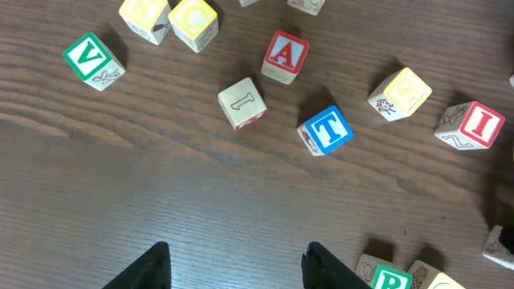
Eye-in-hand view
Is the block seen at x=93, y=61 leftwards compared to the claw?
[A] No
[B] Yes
[B]
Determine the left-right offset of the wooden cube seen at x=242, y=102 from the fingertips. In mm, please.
right: 6 mm
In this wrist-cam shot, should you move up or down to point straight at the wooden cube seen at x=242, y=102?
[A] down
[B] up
[B]
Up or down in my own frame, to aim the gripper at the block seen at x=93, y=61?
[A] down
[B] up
[B]
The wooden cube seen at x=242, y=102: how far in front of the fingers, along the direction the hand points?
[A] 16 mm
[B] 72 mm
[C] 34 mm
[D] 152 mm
[D]
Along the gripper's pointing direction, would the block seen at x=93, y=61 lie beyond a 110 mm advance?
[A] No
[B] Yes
[B]
